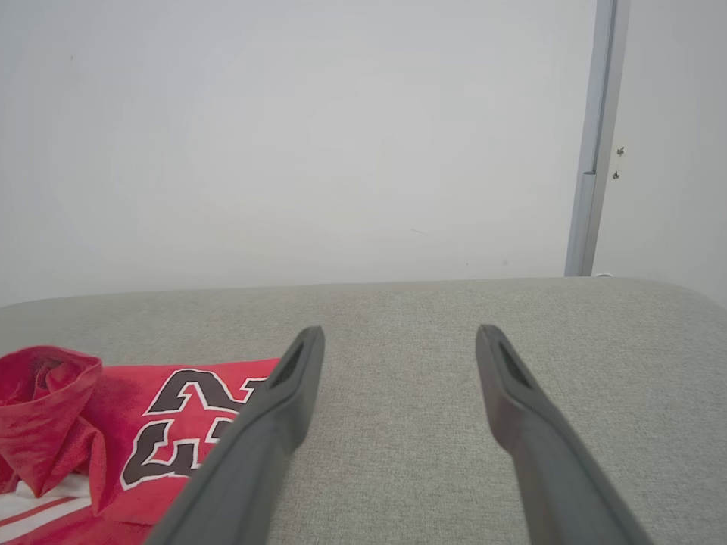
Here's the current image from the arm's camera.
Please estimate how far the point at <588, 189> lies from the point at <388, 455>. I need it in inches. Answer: 21.3 inches
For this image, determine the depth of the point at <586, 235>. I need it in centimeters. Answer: 60.6 centimeters
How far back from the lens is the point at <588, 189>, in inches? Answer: 22.6 inches
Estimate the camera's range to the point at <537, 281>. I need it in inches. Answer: 17.3 inches
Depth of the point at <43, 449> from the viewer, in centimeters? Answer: 20.7 centimeters
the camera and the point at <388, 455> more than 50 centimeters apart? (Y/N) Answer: N
